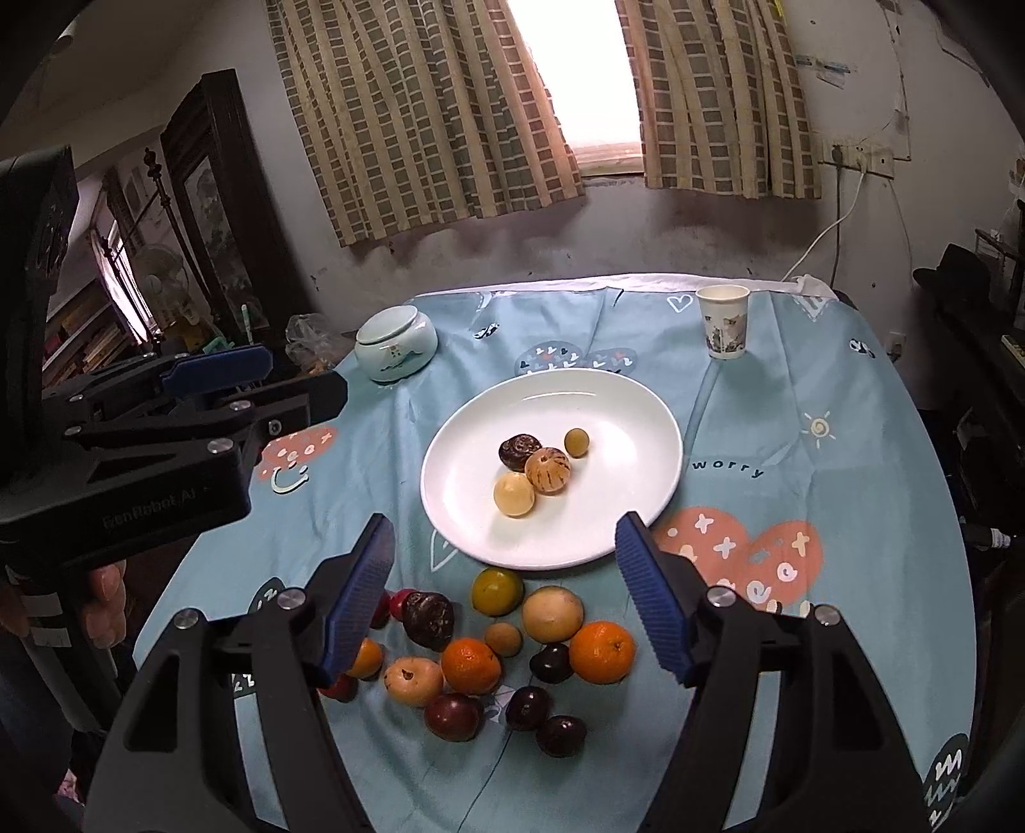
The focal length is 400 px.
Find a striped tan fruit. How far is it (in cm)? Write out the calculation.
Location: (548, 471)
Edge pixels: (535, 451), (562, 489)
Span in the image = sqrt((562 - 535)^2 + (489 - 451)^2) = 47 px
Physical span ≈ 4.3 cm
Depth = focal length * physical span / span in the image = 400 * 4.3 / 47 = 36.6 cm
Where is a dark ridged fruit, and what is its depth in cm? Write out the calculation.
Location: (519, 451)
Edge pixels: (506, 466), (530, 434)
Span in the image = sqrt((530 - 506)^2 + (466 - 434)^2) = 40 px
Physical span ≈ 4.0 cm
Depth = focal length * physical span / span in the image = 400 * 4.0 / 40 = 40.0 cm
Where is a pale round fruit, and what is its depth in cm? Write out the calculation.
Location: (514, 494)
Edge pixels: (514, 472), (514, 518)
Span in the image = 518 - 472 = 46 px
Physical span ≈ 4.1 cm
Depth = focal length * physical span / span in the image = 400 * 4.1 / 46 = 35.7 cm
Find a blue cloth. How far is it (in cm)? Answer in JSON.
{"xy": [801, 512], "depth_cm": 26.8}
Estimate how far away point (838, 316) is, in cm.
42.0
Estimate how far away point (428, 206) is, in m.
1.114
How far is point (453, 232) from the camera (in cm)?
120.2
